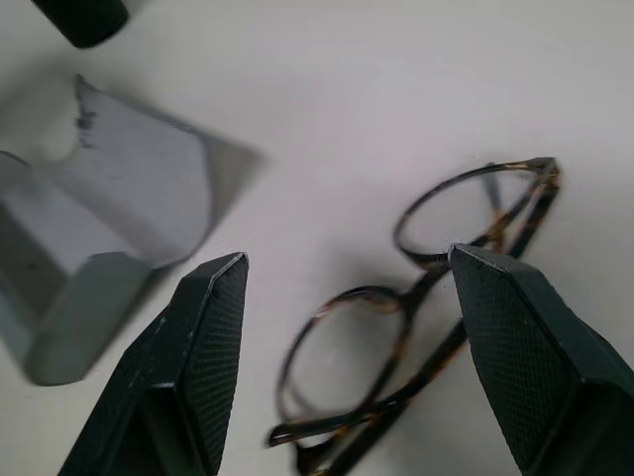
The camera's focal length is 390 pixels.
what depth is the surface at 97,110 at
26.3 cm
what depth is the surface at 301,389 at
13.3 cm
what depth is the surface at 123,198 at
21.0 cm
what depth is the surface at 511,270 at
7.7 cm
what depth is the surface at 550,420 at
6.2 cm
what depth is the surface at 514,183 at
14.7 cm
